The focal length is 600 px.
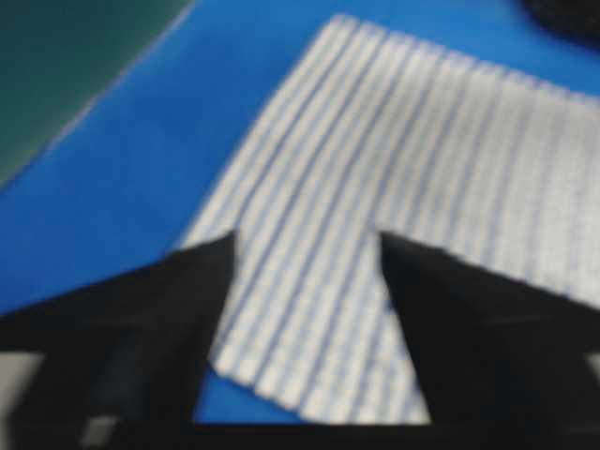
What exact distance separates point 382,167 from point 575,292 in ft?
1.133

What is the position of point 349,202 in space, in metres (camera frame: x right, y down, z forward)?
(0.042, -0.013, 0.422)

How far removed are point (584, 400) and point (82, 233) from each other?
0.348m

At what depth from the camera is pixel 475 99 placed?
511mm

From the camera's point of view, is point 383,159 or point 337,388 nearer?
point 337,388

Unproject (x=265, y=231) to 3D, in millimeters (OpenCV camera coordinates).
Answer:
(-16, 7, 401)

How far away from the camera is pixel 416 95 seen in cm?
50.8

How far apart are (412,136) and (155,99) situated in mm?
208

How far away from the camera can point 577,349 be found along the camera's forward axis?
89 mm

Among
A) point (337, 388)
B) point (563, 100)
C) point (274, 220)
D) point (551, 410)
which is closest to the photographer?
point (551, 410)

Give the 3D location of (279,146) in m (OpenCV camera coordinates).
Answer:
(-0.007, -0.057, 0.455)

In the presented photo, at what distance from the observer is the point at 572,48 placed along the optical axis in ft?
1.884

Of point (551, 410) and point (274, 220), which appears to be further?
point (274, 220)

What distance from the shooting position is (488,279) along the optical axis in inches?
4.65

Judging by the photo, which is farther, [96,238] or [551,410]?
[96,238]

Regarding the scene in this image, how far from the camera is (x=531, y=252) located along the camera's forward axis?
0.402 m

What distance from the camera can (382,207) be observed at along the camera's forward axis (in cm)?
42.0

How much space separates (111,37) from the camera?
1.548 ft

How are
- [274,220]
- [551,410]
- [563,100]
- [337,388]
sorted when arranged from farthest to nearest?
[563,100], [274,220], [337,388], [551,410]

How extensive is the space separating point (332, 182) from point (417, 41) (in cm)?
21.0

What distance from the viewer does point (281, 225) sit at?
405 mm

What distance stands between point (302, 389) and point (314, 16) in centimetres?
37.8

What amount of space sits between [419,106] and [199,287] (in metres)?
0.393
